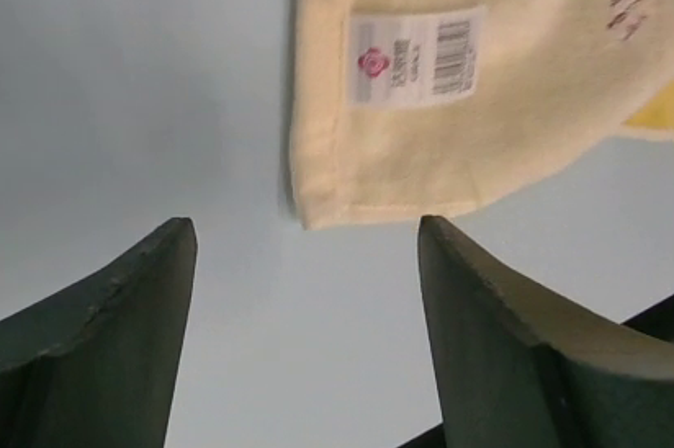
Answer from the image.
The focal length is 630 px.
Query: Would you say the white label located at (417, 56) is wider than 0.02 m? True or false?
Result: True.
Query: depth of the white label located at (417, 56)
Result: Its depth is about 7.7 in.
